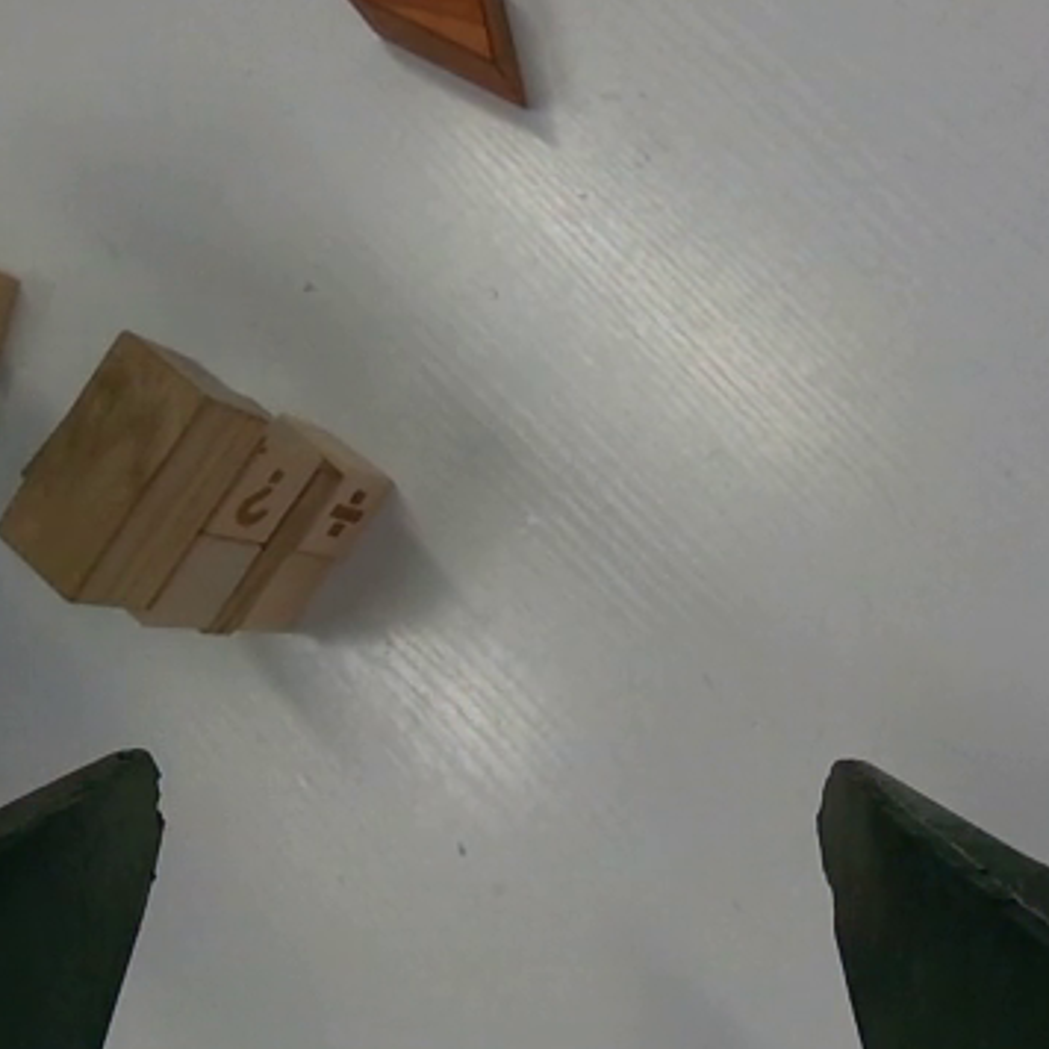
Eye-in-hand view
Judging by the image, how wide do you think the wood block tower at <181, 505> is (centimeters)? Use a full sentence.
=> The wood block tower at <181, 505> measures 6.2 centimeters across.
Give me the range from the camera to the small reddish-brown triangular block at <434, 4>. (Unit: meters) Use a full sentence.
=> Seen from the camera, the small reddish-brown triangular block at <434, 4> lies at a depth of 0.326 meters.
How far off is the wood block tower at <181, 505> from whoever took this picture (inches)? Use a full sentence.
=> The wood block tower at <181, 505> appears at a camera distance of 10.9 inches.
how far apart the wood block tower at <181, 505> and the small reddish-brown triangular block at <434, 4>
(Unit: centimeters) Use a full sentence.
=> As the crow flies, the wood block tower at <181, 505> to the small reddish-brown triangular block at <434, 4> is 16.6 centimeters.
